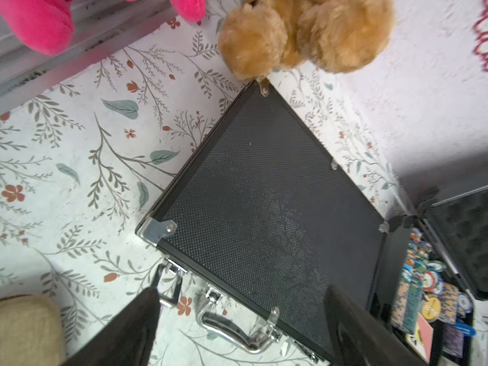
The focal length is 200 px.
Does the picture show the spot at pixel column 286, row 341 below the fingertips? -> Yes.
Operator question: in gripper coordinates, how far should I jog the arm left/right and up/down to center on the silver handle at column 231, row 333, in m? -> Move 0.017m to the left and 0.162m down.
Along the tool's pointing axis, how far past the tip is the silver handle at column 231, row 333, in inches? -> 2.9in along the approach axis.
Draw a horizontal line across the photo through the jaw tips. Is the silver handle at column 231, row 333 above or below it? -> In the photo, the silver handle at column 231, row 333 is below the jaw tips.
